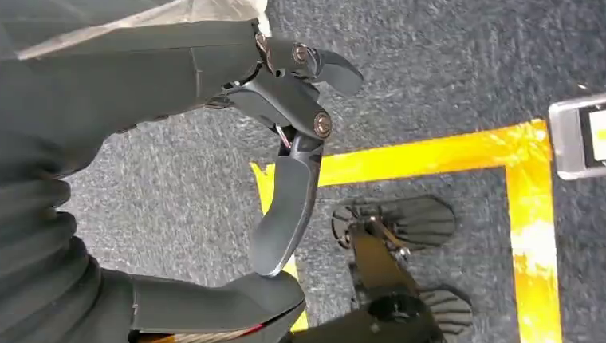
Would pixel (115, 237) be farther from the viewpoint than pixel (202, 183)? Yes.
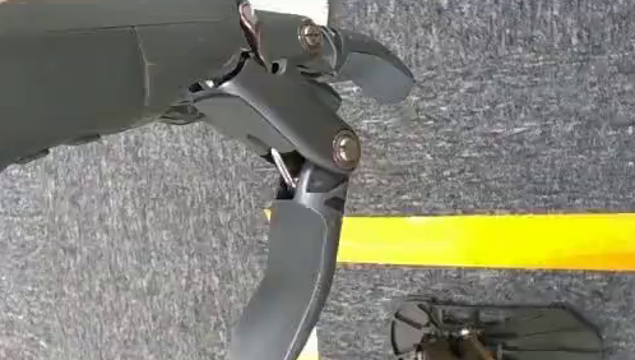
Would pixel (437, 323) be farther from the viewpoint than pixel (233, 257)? No.
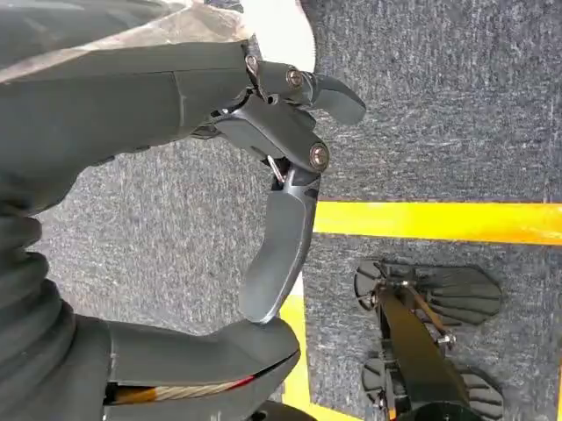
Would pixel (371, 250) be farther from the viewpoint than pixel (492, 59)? Yes.
